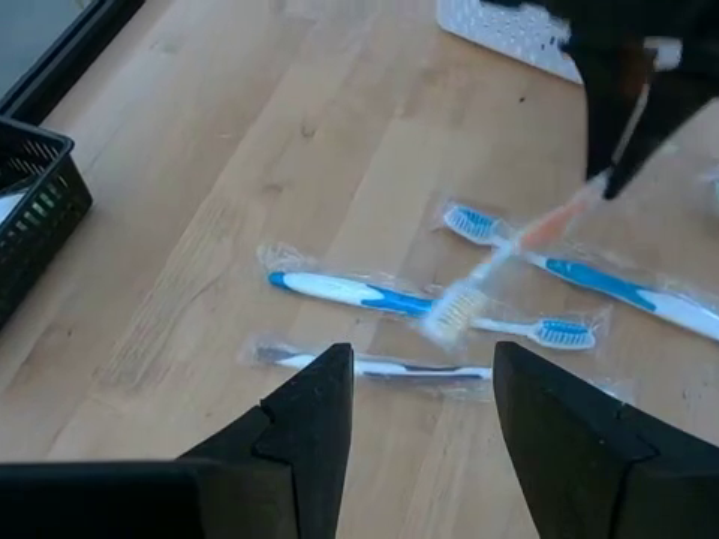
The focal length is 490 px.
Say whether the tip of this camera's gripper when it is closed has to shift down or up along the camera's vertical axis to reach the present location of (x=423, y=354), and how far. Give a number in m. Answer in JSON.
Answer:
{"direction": "down", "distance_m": 0.026}

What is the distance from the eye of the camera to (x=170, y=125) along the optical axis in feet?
1.17

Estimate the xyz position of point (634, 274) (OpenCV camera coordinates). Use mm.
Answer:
(156, 3, 269)

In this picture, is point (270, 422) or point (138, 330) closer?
point (270, 422)

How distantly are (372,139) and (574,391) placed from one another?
278 mm

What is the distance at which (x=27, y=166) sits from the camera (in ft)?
1.07

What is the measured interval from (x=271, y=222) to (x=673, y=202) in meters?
0.25

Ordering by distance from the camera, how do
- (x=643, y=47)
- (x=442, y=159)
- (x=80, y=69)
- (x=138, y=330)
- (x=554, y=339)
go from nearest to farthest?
1. (x=643, y=47)
2. (x=554, y=339)
3. (x=138, y=330)
4. (x=442, y=159)
5. (x=80, y=69)

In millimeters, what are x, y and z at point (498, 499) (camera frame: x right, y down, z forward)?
(66, 110, 227)

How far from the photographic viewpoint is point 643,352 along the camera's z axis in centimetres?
24.9

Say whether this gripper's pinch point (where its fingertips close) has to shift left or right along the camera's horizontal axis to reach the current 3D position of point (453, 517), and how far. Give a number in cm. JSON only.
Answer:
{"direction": "right", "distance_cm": 3.1}

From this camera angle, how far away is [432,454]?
239 mm

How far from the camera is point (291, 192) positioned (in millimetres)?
320

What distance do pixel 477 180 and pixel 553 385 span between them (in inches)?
9.65

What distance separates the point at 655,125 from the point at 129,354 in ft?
0.97

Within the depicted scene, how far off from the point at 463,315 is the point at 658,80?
0.14 m

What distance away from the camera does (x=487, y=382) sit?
0.826 feet

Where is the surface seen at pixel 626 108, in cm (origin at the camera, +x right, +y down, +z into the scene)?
(12.9, -7.7, 22.8)

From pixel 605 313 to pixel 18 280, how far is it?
339 millimetres

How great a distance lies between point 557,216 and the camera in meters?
0.29

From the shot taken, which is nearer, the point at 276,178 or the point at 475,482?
the point at 475,482

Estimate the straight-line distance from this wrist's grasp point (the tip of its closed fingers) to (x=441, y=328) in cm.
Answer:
16.1

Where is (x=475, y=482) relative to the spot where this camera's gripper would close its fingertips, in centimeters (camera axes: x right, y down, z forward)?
(4.3, 8.3, 12.2)

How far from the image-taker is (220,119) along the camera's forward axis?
1.164ft

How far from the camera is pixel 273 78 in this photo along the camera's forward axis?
367mm

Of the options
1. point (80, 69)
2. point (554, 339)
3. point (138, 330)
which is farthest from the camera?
point (80, 69)

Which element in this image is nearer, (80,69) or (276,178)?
(276,178)
